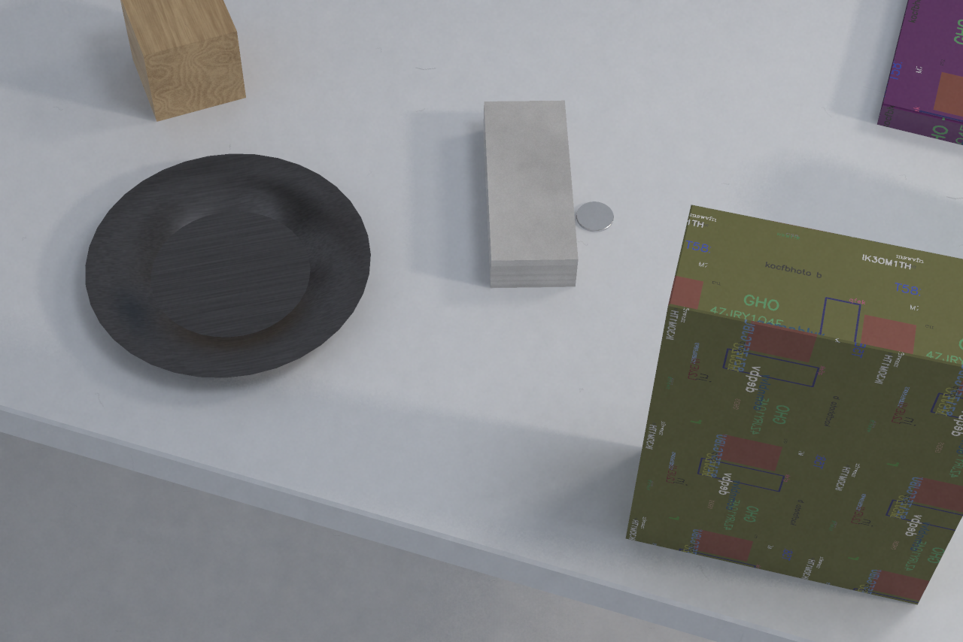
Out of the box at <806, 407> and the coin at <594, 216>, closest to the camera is the box.
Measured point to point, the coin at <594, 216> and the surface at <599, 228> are 0.9 centimetres apart.
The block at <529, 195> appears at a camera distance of 100.2 centimetres.
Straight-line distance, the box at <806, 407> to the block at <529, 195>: 29.2 centimetres.
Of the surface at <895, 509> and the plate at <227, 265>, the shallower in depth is the surface at <895, 509>.
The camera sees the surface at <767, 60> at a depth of 110.8 centimetres.
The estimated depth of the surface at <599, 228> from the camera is 102.0 centimetres.
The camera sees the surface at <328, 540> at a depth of 175.0 centimetres.
